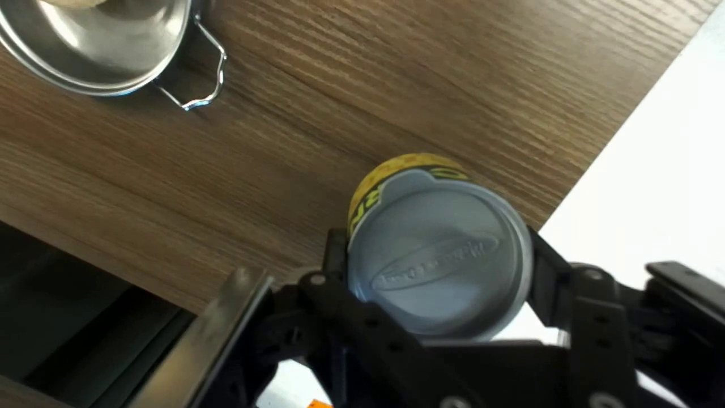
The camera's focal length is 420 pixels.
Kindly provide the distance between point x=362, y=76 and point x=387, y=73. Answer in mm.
About 12 millimeters
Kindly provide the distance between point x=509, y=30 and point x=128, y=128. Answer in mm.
About 202 millimeters
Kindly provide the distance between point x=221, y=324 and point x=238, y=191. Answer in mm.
About 145 millimeters
